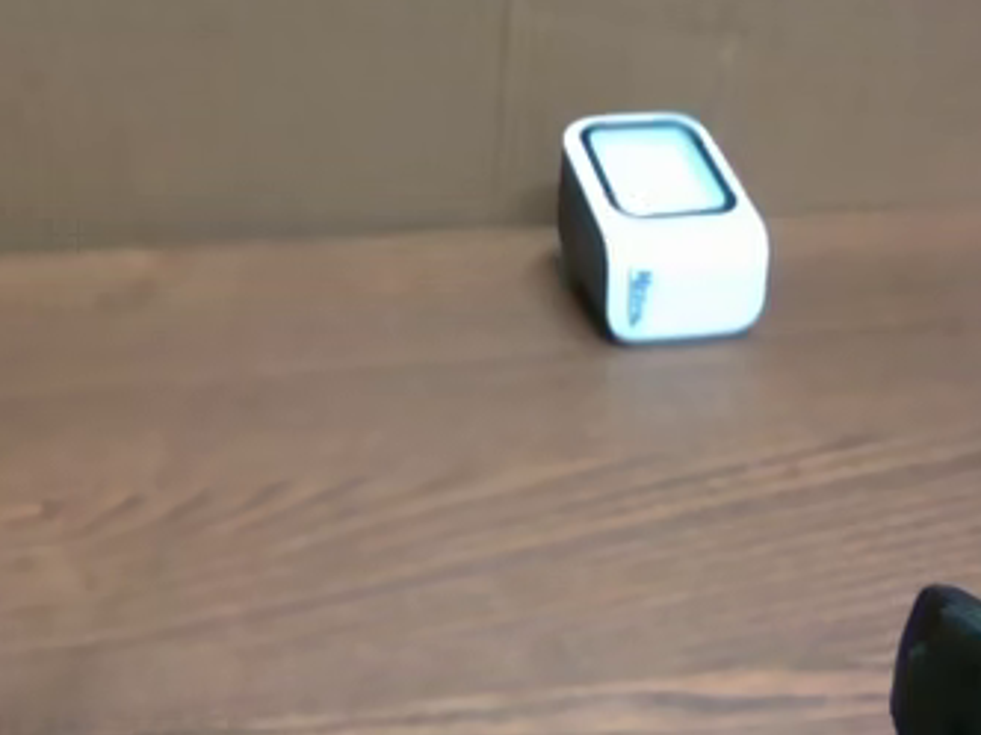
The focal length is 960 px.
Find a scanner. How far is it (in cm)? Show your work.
Position in the image: (663, 225)
Endpoints: (559, 228), (766, 228)
Size in the image = 766 - 559 = 207 px
Real size ~ 11.2 cm
Distance from the camera = focal length * real size / size in the image = 960 * 11.2 / 207 = 51.9 cm
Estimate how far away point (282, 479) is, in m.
0.419
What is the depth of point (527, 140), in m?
0.639
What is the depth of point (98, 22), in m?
0.579
